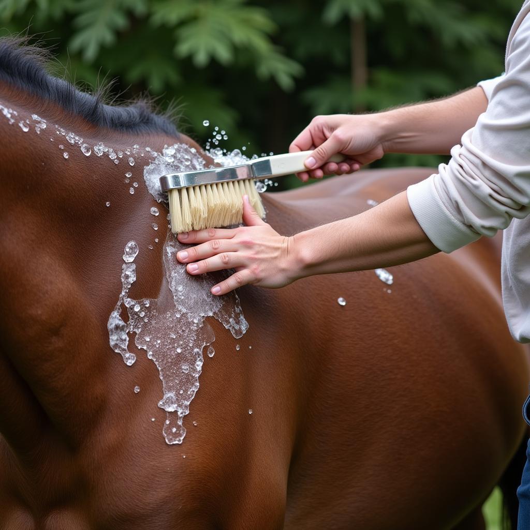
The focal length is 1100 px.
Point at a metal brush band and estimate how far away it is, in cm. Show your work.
Pixel: (216, 175)
Edges: (160, 183), (269, 167)
Size in pixels = √((269 − 160)² + (183 − 167)²) = 110 px
Real size ≈ 16.6 cm
Depth = focal length × real size ÷ size in pixels = 1100 × 16.6 ÷ 110 = 166.0 cm
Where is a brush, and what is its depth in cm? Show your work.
Pixel: (223, 191)
Edges: (170, 211), (343, 156)
Size in pixels = √((343 − 170)² + (211 − 156)²) = 182 px
Real size ≈ 27.6 cm
Depth = focal length × real size ÷ size in pixels = 1100 × 27.6 ÷ 182 = 166.8 cm
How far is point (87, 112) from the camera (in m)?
1.636
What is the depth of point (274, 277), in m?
1.649
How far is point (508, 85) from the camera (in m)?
1.496
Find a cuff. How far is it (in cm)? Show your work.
Pixel: (438, 217)
Edges: (412, 185), (460, 246)
Size in pixels = √((460 − 412)² + (246 − 185)²) = 78 px
Real size ≈ 11.2 cm
Depth = focal length × real size ÷ size in pixels = 1100 × 11.2 ÷ 78 = 157.9 cm
